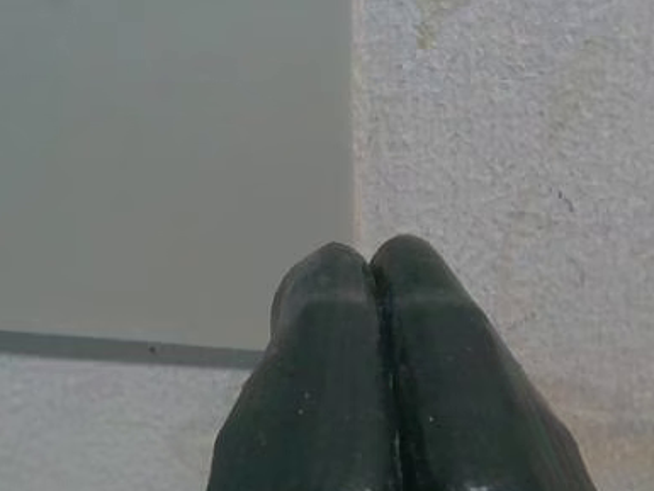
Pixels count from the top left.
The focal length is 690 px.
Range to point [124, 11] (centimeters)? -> 17.1 centimeters, roughly.
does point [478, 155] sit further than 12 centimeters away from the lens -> Yes.
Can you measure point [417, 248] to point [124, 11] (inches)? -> Somewhere around 4.5 inches.
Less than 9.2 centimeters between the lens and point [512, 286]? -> No.
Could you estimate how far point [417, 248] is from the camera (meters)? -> I'd estimate 0.096 meters.
